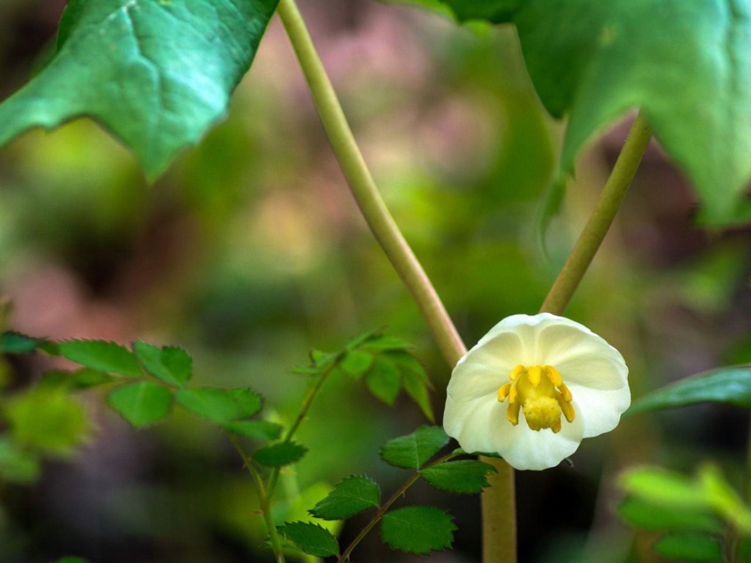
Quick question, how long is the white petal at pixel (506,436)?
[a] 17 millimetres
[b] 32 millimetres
b
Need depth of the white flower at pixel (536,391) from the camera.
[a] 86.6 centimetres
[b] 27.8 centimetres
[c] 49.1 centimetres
b
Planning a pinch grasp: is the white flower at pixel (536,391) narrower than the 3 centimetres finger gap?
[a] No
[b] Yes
a
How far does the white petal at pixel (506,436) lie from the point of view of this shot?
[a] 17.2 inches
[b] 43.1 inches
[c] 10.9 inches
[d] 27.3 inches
c
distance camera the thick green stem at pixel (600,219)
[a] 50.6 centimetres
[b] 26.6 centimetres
b
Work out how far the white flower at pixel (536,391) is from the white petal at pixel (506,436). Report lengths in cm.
1.3 centimetres
